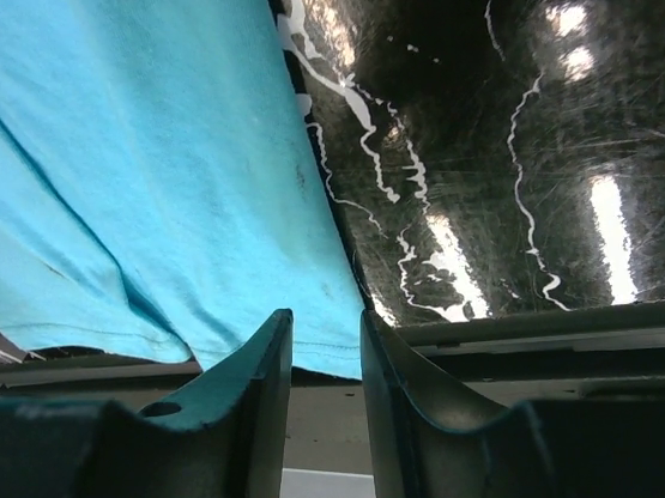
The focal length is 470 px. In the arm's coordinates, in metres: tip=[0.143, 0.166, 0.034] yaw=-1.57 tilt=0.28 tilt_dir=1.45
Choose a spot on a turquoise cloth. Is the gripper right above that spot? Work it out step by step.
Turquoise cloth: pixel (135, 208)
Where the gripper would land: (344, 268)
Gap right in the image ≈ -0.077 m
Gap up in the image ≈ 0.012 m
Image right, in the arm's axes = (cos(yaw), sin(yaw)) = (cos(-1.57), sin(-1.57)) = (0.001, -1.000)
Image up, in the arm's axes = (-sin(yaw), cos(yaw)) = (1.000, 0.001)
Move = gap right × image right + gap up × image up = -0.077 × (0.001, -1.000) + 0.012 × (1.000, 0.001) = (0.012, 0.077) m
Target = tip + move = (0.143, 0.166) + (0.012, 0.077) = (0.155, 0.243) m
Distance to move = √(0.012² + 0.077²) = 0.078 m
Lined up (within 0.02 m)? 0.078 ≥ 0.02, so no
